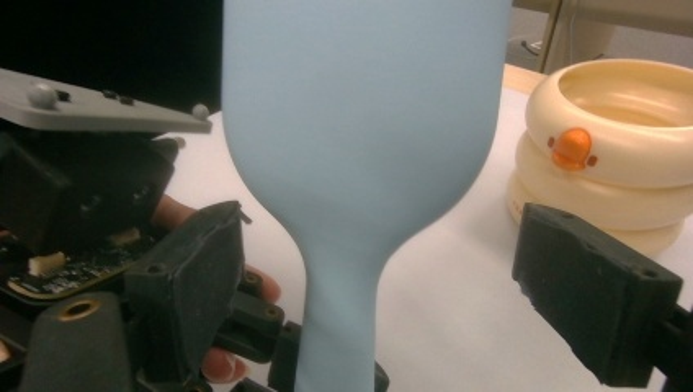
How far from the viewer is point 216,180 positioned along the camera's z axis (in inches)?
13.18

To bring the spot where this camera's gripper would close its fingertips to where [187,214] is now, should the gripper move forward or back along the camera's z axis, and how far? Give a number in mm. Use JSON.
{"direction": "forward", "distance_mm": 39}

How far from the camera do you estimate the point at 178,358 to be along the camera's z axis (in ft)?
0.205

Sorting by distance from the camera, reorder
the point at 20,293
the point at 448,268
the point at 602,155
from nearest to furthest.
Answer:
the point at 20,293 < the point at 602,155 < the point at 448,268

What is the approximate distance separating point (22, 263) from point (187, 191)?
0.229 meters

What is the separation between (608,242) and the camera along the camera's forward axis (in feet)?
0.242

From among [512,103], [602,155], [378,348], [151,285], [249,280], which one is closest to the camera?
[151,285]

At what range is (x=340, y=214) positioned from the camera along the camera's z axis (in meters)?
0.070

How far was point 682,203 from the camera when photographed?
7.36 inches

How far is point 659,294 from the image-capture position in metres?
0.063

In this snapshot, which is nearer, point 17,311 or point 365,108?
point 365,108

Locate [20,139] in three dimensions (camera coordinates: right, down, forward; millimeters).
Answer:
(-87, -15, 94)

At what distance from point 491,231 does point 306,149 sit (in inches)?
8.70

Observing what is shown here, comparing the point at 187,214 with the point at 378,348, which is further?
the point at 378,348

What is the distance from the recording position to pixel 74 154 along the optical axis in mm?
103

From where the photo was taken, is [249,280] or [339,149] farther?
[249,280]

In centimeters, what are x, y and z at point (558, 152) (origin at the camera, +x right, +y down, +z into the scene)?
(11.4, -2.4, 18.9)

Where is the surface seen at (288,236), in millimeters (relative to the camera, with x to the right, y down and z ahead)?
(-44, 30, 275)

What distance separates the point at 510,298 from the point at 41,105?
0.236 metres

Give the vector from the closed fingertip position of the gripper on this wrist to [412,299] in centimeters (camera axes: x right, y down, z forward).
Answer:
(3.4, 5.7, 11.1)

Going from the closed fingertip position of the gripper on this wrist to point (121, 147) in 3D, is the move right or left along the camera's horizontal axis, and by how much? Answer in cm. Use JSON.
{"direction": "left", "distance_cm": 8.3}

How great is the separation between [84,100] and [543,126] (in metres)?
0.212

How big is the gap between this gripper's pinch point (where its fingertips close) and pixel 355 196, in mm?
45

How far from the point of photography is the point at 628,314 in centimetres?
6.5

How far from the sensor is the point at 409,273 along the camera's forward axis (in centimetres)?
23.8

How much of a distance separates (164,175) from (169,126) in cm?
2.2

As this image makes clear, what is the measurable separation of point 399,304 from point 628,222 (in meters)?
0.135
